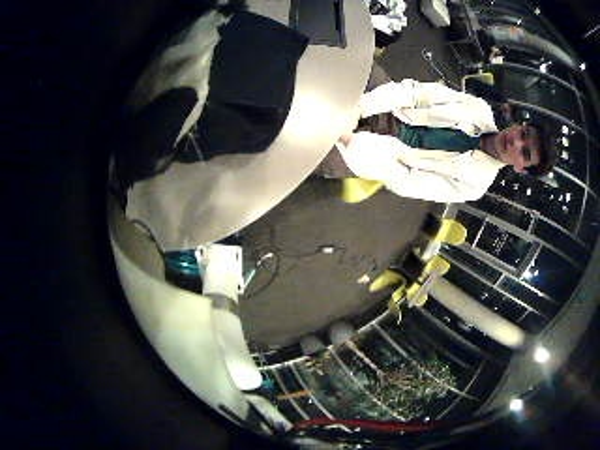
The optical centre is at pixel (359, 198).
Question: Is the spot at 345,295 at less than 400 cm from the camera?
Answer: Yes

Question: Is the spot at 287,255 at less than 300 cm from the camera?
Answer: Yes

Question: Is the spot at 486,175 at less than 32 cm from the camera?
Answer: No

